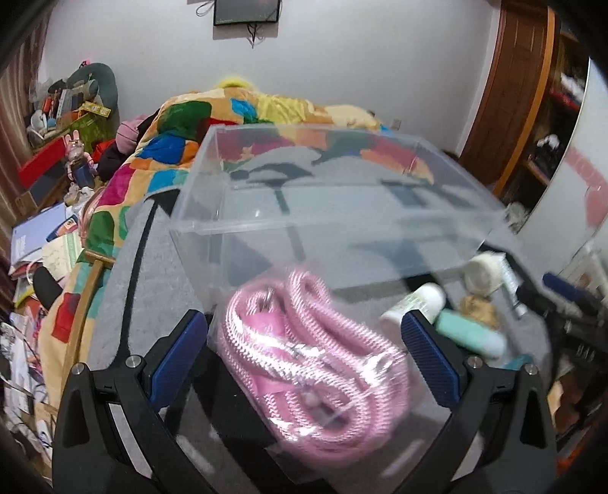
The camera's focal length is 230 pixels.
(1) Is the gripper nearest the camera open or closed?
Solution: Open
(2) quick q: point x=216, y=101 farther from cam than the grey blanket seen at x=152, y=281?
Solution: Yes.
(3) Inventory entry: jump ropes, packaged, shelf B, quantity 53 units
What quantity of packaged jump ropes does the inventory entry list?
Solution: 53 units
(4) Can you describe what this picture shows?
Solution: A gripper reaches toward a coiled pink rope-like item in clear packaging, with a clear plastic bin and small bottles nearby on a grey and black surface, in a cluttered bedroom with a colorful patchwork cover.
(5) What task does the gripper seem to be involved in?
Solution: Tidying items on a bed
